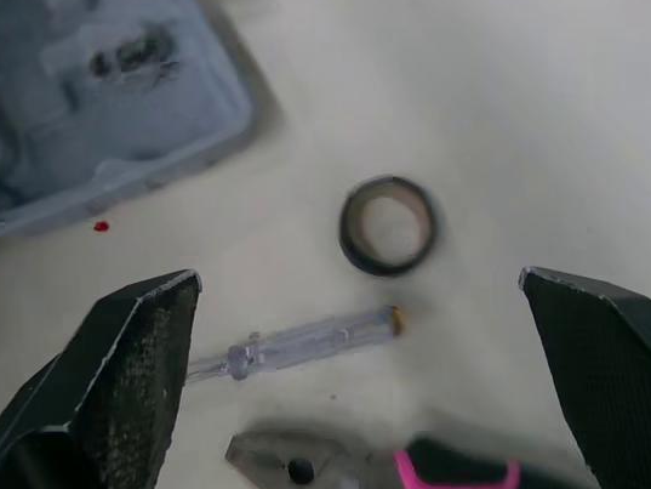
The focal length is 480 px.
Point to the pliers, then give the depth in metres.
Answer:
[412,488], 0.156 metres

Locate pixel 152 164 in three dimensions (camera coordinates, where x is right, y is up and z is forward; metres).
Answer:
(-0.073, 0.034, 0.200)

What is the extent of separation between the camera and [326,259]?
0.21 m

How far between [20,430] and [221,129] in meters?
0.17

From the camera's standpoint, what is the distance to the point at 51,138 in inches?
8.01

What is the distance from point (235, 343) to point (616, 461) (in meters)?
0.14

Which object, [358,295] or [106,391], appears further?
[358,295]

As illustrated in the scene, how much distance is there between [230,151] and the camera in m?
0.21

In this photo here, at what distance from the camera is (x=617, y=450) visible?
0.232 ft

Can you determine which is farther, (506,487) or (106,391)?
(506,487)

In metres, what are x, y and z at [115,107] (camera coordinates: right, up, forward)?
(-0.095, 0.062, 0.215)

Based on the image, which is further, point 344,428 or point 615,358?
point 344,428

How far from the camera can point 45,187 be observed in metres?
0.19

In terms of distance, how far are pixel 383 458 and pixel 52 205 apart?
16.2cm

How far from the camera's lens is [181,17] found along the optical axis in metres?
0.23

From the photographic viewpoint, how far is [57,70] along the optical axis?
0.22 metres

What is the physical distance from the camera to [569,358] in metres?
0.09

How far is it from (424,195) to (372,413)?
9.8cm
